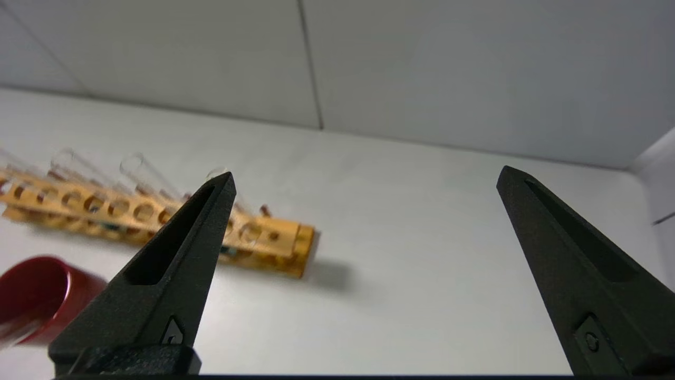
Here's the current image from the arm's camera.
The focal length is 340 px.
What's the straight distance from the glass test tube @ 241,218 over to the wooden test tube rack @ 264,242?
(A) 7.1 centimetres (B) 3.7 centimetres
B

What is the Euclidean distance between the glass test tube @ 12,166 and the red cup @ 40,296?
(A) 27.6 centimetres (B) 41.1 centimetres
A

